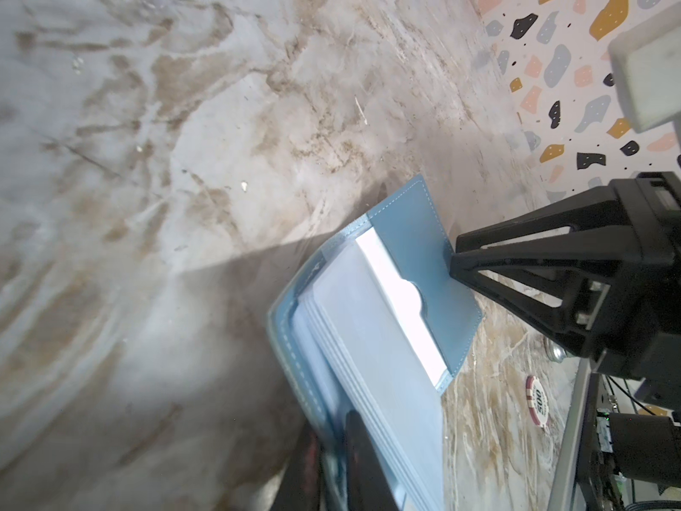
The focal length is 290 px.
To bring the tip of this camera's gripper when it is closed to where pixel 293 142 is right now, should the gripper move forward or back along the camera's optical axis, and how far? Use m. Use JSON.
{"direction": "forward", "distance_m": 0.053}

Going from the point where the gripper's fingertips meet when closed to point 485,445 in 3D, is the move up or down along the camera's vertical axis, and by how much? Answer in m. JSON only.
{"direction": "down", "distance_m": 0.061}

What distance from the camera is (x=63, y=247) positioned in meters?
0.076

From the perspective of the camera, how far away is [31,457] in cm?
6.2

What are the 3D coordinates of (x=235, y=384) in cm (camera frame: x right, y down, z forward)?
(-3.6, 4.1, 9.5)

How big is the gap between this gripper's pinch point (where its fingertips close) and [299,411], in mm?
20

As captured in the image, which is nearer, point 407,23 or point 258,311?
point 258,311

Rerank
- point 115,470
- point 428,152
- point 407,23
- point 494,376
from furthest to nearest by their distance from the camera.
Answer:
point 407,23, point 428,152, point 494,376, point 115,470

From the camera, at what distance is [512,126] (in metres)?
0.482

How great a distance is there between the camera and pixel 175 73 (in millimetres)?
112

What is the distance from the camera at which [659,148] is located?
1.623ft

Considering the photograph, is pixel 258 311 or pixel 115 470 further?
pixel 258 311

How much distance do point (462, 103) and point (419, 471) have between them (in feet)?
1.148

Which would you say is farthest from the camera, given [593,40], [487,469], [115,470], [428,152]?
[593,40]

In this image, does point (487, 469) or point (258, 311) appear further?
point (487, 469)

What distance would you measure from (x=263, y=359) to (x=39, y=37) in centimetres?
11.5

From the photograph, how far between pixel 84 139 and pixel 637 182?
9.60 inches

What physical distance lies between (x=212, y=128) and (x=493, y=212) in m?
0.291

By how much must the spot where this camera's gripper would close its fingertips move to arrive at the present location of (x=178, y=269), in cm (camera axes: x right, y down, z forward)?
(-5.0, -5.0, 0.1)

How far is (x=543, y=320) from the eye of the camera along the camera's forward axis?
16.0 cm

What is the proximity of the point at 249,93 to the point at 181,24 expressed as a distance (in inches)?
1.29

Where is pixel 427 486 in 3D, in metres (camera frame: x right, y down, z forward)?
(0.030, 0.075, 0.098)

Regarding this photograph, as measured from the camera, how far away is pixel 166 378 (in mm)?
83

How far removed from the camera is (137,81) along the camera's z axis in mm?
101

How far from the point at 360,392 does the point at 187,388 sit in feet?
0.176

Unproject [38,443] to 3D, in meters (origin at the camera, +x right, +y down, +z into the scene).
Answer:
(-0.070, 0.041, 0.063)

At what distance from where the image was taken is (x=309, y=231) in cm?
13.5
